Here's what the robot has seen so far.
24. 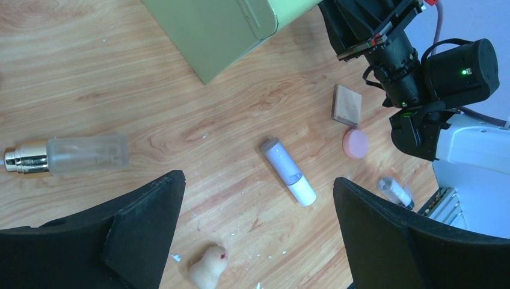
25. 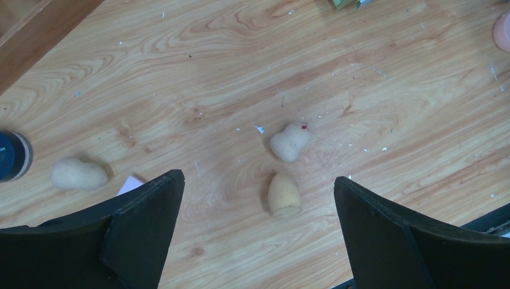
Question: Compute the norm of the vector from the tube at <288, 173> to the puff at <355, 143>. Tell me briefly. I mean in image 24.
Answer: 0.173 m

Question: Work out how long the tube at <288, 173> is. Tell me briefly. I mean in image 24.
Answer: Roughly 0.121 m at its longest.

